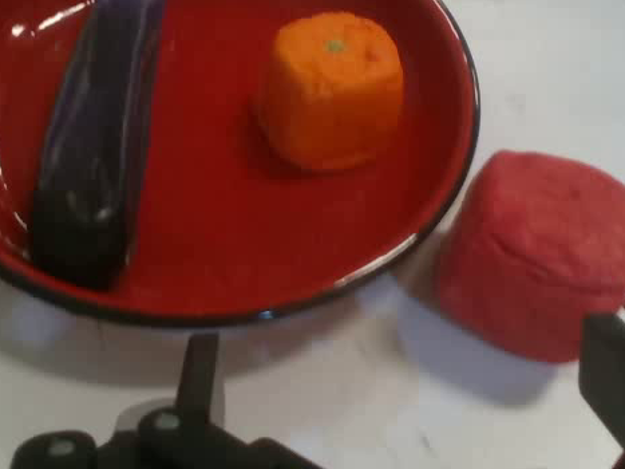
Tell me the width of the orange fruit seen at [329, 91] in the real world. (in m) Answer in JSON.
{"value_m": 0.064}

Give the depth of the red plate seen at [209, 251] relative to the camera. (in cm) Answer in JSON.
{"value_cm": 34.0}

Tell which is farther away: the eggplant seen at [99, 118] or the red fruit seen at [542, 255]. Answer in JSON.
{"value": "eggplant"}

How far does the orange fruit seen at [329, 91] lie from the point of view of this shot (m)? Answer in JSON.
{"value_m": 0.333}

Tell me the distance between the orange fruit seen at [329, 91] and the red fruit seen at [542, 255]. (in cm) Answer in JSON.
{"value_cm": 10.8}

